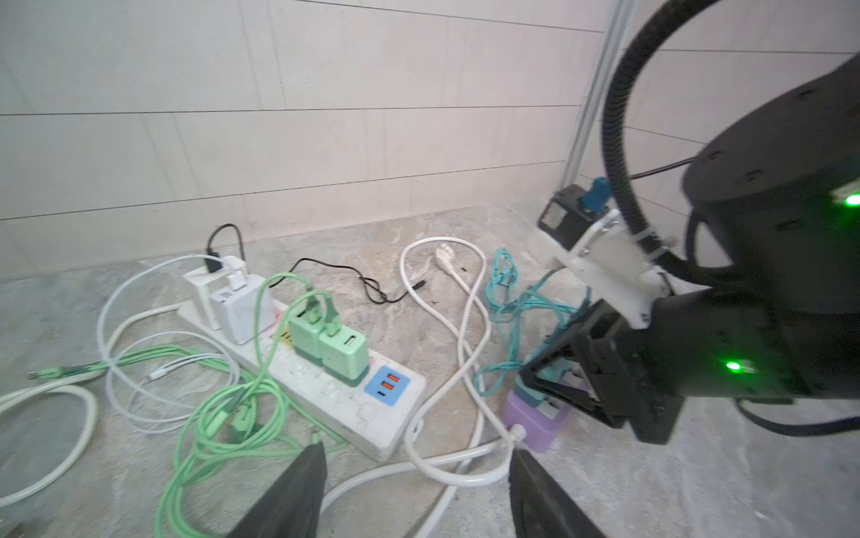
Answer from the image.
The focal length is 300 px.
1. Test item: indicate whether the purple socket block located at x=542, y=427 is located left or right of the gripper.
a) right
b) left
a
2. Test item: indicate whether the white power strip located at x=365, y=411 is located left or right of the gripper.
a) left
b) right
a
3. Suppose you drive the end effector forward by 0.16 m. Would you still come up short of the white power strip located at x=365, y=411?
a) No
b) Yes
a
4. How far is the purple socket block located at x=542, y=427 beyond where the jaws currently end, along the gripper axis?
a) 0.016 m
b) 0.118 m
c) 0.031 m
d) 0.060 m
b
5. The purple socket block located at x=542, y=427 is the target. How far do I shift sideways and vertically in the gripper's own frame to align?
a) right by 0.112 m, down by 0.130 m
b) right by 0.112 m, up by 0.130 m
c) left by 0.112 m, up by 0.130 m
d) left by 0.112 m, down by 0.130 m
a
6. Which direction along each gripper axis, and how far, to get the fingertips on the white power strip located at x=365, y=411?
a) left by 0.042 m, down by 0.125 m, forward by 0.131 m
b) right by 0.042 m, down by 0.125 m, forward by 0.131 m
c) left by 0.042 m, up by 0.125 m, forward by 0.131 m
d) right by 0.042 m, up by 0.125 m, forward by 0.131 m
a
